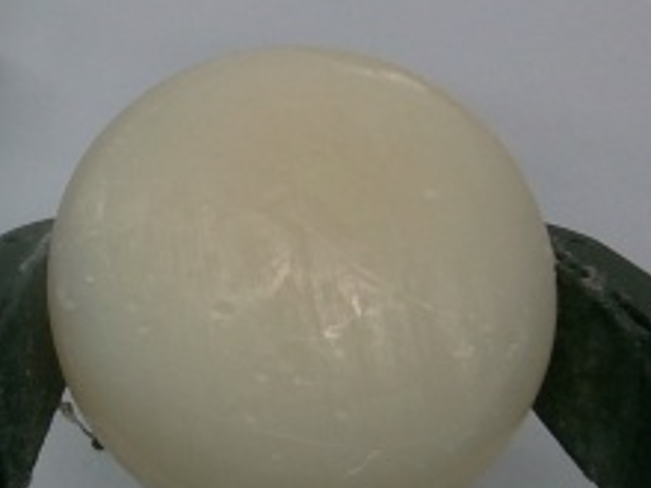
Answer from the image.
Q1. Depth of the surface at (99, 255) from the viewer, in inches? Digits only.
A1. 2.9

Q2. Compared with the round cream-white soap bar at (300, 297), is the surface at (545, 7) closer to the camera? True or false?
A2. false

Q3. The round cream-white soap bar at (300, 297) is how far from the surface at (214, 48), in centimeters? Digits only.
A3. 14.4

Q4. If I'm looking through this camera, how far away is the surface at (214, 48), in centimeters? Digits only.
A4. 19.5

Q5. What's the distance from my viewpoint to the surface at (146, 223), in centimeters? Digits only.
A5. 7.3

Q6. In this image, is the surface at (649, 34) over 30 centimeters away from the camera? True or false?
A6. false

